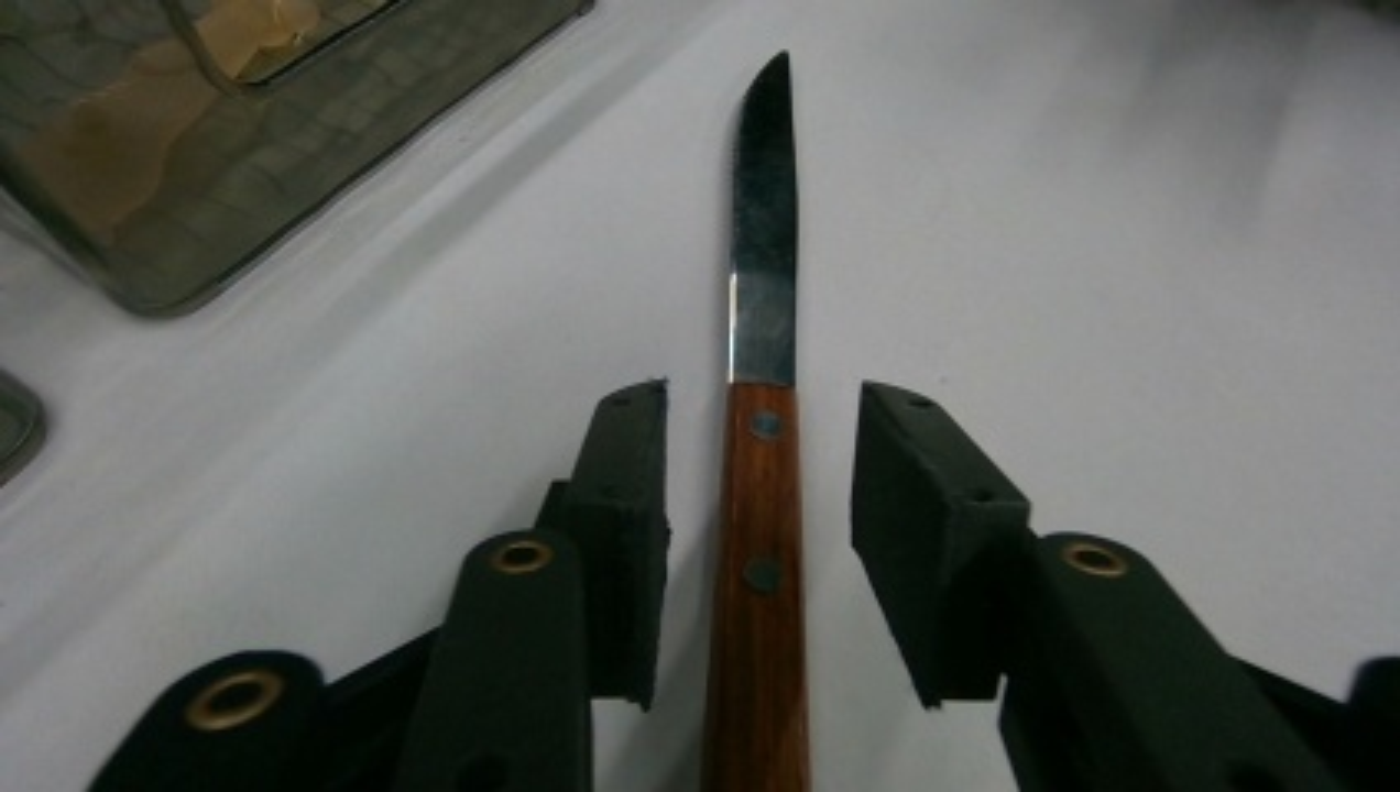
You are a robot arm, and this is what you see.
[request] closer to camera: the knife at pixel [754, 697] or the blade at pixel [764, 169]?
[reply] knife
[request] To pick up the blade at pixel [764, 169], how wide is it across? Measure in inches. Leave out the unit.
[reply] 0.5
